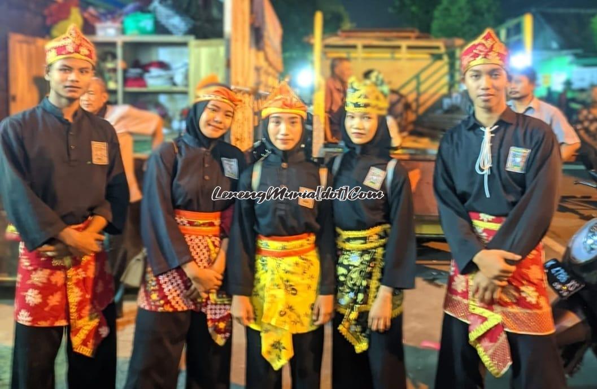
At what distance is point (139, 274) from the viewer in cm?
332

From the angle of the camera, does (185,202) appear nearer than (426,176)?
Yes

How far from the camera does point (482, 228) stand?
1796 millimetres

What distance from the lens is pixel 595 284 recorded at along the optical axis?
205 cm

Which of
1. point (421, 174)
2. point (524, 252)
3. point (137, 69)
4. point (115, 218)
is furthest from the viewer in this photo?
point (137, 69)

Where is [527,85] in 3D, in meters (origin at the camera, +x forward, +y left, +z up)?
(2.54, -1.18, 0.56)

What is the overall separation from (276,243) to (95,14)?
189 inches

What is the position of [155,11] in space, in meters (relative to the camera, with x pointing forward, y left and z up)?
(5.02, 1.45, 1.86)

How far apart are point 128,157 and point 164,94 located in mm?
2091

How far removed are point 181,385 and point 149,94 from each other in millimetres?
3433

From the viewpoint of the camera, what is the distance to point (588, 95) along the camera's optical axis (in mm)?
3414

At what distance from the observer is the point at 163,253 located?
189cm

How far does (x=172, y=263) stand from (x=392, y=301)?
0.85 metres

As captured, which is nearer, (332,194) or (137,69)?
(332,194)

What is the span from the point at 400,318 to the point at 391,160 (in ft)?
2.04

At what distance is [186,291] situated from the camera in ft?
6.37

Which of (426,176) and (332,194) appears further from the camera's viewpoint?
(426,176)

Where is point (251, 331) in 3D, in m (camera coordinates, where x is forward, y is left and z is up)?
(1.94, 0.18, -0.54)

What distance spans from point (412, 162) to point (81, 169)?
1.81 m

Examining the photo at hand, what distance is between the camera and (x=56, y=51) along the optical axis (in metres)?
1.86

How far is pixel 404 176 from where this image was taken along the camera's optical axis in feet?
6.28

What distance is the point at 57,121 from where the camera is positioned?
1.88m

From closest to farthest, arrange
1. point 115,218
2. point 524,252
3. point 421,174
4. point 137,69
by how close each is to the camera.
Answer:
point 524,252
point 115,218
point 421,174
point 137,69
